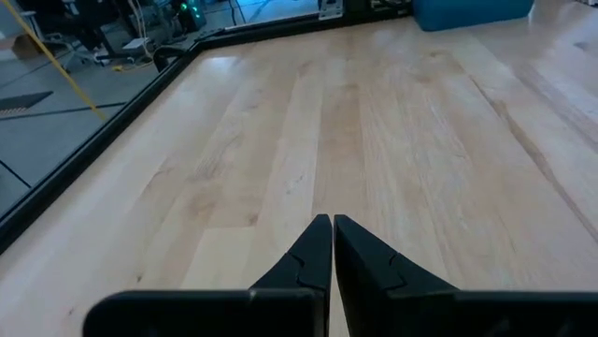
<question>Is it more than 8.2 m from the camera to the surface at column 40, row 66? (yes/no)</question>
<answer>no</answer>
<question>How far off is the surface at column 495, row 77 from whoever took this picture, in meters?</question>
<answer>0.370 m</answer>
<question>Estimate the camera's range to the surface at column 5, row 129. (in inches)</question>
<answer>122.1 in</answer>
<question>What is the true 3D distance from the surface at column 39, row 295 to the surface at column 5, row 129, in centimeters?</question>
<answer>406.9 cm</answer>
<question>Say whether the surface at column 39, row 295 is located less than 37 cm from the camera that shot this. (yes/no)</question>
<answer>yes</answer>
